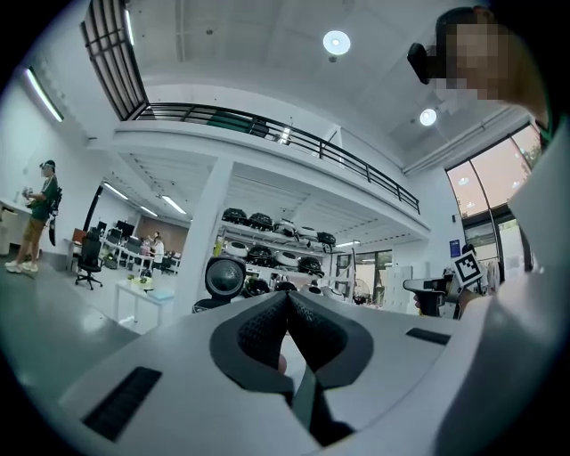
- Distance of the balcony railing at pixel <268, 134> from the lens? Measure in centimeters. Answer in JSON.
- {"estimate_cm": 220.8}
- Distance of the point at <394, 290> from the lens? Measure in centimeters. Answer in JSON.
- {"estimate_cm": 335.3}
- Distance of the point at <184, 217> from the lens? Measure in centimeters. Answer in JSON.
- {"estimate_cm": 567.8}
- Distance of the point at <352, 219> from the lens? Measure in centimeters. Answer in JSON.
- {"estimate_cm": 338.6}
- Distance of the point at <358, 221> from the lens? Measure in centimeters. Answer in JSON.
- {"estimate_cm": 341.7}
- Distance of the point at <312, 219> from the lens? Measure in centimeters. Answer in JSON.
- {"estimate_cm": 379.8}
